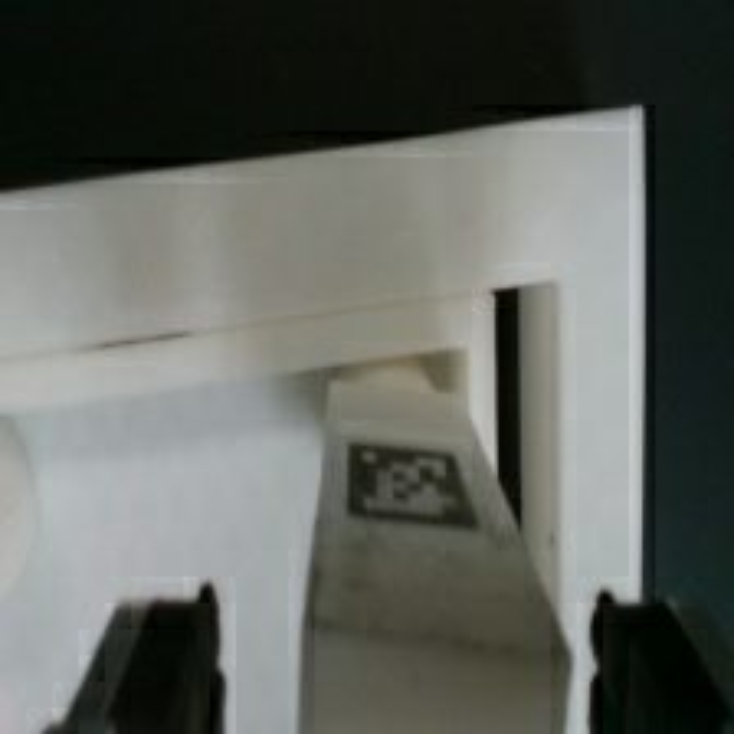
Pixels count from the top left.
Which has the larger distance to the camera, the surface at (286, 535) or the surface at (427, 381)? the surface at (286, 535)
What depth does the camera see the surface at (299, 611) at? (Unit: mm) 153mm
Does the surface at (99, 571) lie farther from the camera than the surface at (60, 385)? yes
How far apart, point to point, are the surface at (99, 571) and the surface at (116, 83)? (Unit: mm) 76mm
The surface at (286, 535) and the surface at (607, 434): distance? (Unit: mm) 87mm
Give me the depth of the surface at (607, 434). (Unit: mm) 121mm
